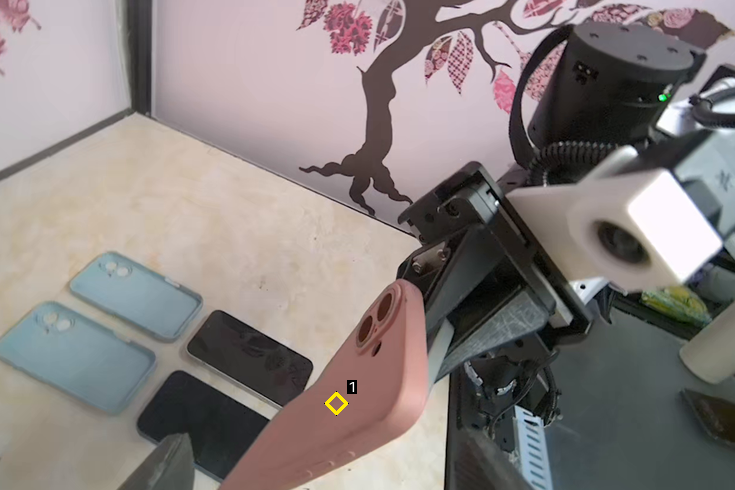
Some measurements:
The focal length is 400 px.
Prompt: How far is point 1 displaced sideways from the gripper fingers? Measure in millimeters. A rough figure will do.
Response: 8 right

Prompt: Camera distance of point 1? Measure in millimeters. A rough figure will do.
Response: 180

